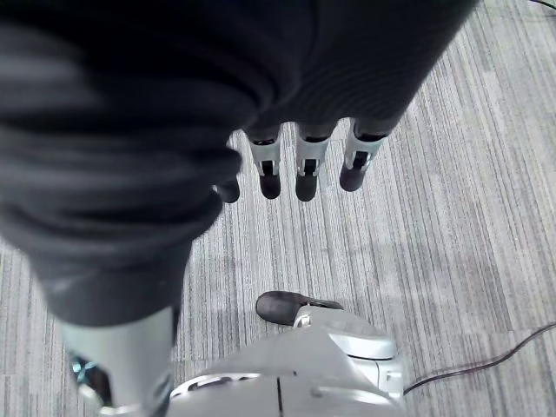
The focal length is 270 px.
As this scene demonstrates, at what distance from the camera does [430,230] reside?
0.59 m

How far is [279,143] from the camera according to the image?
149 mm

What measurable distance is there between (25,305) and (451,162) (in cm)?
99.3

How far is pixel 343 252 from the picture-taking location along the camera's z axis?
59.4 centimetres

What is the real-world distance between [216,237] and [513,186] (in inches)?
25.87

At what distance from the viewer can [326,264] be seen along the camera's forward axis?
59.1cm

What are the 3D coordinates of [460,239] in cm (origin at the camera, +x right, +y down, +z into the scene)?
(41.3, 3.7, 58.7)

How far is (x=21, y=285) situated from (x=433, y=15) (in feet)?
2.68

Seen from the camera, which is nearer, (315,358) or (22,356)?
(315,358)

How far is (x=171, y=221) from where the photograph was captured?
6.4cm

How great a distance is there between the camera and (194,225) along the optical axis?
0.07 metres

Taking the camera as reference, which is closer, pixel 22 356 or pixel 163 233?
pixel 163 233

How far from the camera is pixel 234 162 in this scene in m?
0.08

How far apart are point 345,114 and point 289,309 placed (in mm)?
469

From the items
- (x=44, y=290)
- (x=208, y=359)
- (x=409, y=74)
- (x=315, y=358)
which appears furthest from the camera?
(x=208, y=359)

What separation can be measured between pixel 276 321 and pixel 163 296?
1.687ft

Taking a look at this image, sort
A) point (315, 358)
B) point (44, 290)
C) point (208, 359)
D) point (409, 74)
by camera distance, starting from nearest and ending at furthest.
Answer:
point (44, 290)
point (409, 74)
point (315, 358)
point (208, 359)

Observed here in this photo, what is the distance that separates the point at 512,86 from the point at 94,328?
91.8cm

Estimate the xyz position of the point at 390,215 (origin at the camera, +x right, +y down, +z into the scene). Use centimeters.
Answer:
(27.5, -1.3, 60.4)

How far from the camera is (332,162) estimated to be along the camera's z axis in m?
0.63

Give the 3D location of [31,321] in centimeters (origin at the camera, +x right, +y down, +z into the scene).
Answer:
(-50.7, 21.8, 60.1)

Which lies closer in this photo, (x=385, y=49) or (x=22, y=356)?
(x=385, y=49)

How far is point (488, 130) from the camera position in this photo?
2.060 feet
